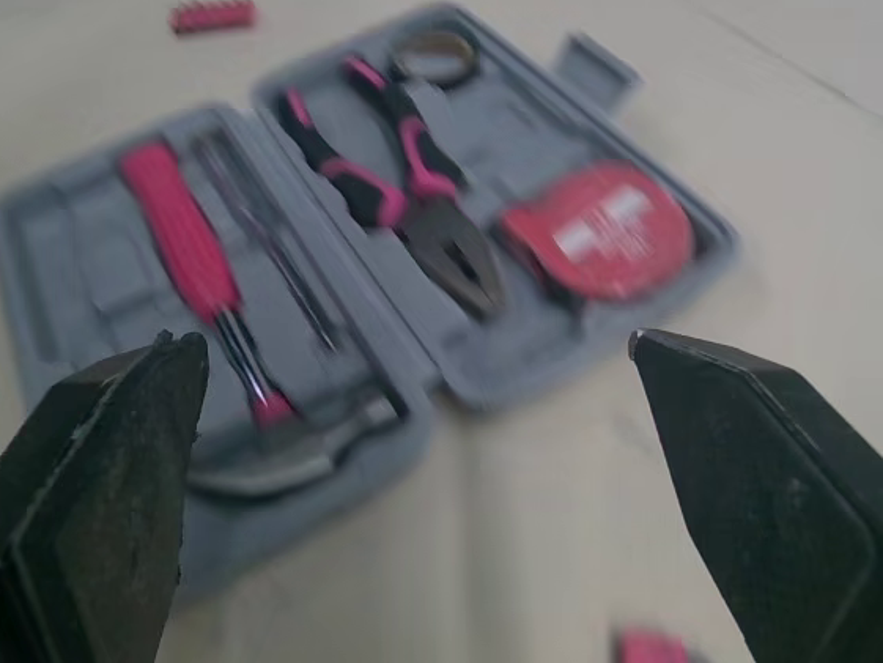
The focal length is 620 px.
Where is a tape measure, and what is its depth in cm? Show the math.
Position in the image: (605, 233)
Endpoints: (539, 275), (671, 195)
Size in pixels = √((671 - 539)² + (275 - 195)²) = 154 px
Physical size ≈ 6.0 cm
Depth = focal length · physical size / size in pixels = 620 · 6.0 / 154 = 24.2 cm
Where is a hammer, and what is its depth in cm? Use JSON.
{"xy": [296, 454], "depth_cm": 20.6}
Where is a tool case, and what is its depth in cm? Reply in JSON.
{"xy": [87, 288], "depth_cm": 25.9}
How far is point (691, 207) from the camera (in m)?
0.241
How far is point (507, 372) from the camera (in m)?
0.219
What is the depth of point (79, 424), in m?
0.063
